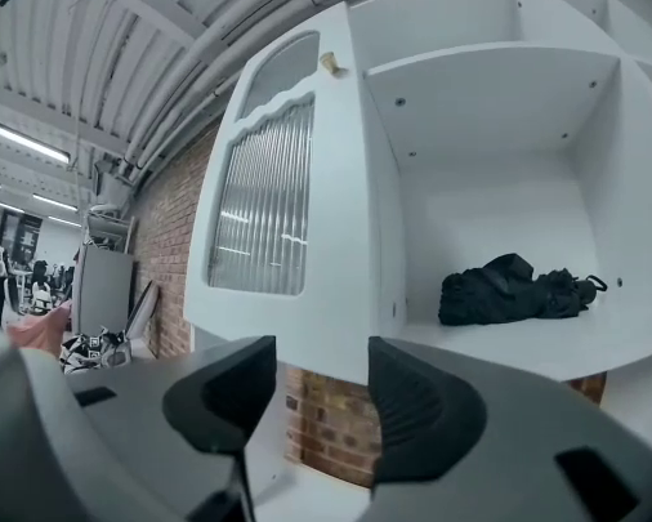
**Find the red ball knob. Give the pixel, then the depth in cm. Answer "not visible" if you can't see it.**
not visible

